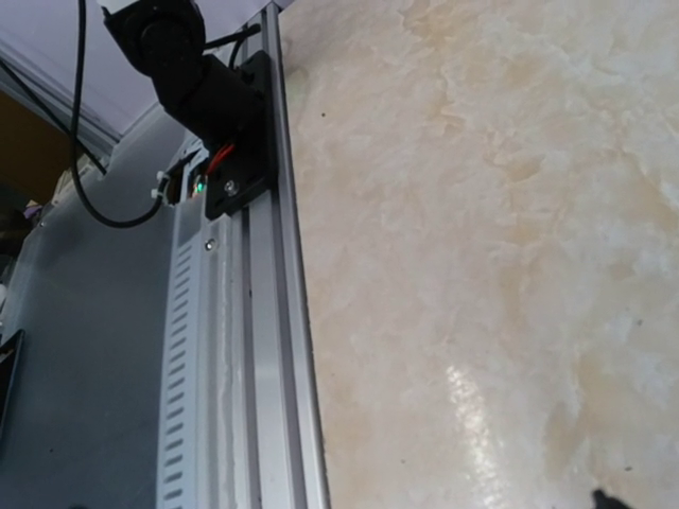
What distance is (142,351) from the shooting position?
0.400 m

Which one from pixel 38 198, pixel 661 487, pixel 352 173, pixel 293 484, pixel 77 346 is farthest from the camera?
pixel 38 198

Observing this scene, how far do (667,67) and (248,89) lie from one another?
0.321 meters

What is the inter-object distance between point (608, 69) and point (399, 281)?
0.156m

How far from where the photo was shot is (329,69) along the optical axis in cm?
43.2

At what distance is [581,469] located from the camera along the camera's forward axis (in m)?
0.178

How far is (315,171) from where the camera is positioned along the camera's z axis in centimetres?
37.2

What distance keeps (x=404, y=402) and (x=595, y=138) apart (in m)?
0.154

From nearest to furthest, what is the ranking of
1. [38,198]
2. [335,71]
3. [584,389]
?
[584,389], [335,71], [38,198]

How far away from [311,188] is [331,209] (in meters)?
0.032

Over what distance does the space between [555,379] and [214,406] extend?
202mm

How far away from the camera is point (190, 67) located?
384 mm

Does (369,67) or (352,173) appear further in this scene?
(369,67)

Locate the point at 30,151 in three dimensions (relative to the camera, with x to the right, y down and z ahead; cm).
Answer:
(-82.5, -28.1, 133.8)

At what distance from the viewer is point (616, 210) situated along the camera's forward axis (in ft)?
0.712

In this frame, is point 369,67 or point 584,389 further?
point 369,67

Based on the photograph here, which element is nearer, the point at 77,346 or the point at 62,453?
the point at 62,453

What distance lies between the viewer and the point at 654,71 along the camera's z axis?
0.235 metres

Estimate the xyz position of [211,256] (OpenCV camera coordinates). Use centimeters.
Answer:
(-9.2, 0.1, 40.0)

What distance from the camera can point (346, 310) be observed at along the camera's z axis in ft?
0.955

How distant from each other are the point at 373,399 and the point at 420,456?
0.128 ft

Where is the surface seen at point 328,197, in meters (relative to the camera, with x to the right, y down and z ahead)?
(-0.004, -0.037, 0.349)

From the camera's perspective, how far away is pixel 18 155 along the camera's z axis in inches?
52.90
